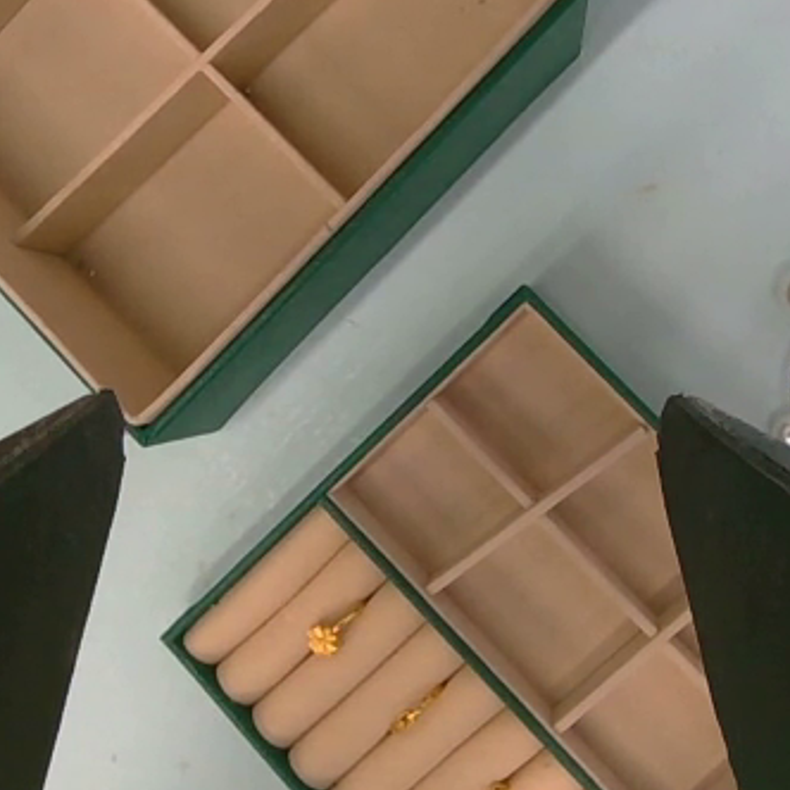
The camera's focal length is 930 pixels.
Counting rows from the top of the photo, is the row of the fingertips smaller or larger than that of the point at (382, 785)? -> Smaller.
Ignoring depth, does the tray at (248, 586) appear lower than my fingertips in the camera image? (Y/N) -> Y.
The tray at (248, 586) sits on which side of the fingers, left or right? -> Left.
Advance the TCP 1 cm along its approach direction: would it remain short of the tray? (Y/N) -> Y.
